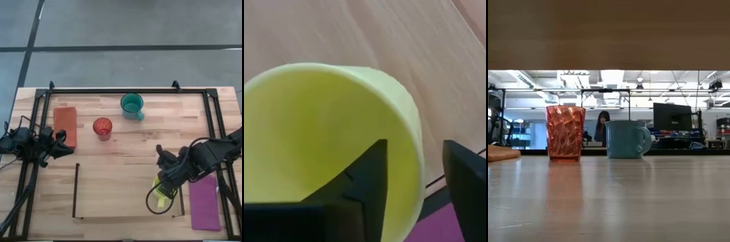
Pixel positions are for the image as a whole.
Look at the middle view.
Which way must you shift to be aligned with the yellow mug @ (316,143): left or right?
left
The yellow mug @ (316,143) — how far ahead of the fingertips along the approach axis?
~3.0 cm
